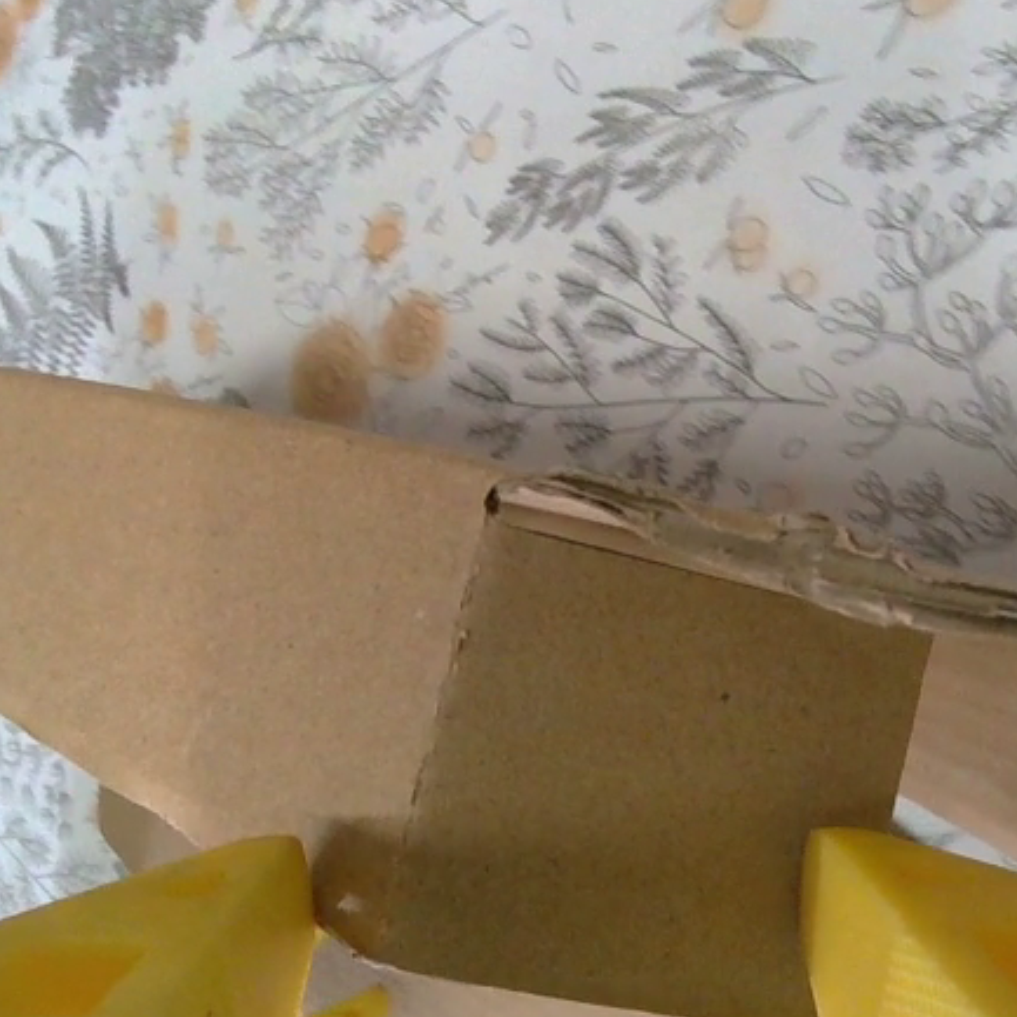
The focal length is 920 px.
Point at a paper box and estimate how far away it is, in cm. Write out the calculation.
Pixel: (555, 715)
Edges: (448, 975), (541, 481)
Apparent span = √((541 − 448)² + (975 − 481)²) = 503 px
True span ≈ 5.2 cm
Depth = focal length × true span / apparent span = 920 × 5.2 / 503 = 9.5 cm
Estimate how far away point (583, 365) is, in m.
0.267
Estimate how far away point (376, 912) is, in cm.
9.5
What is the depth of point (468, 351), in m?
0.292
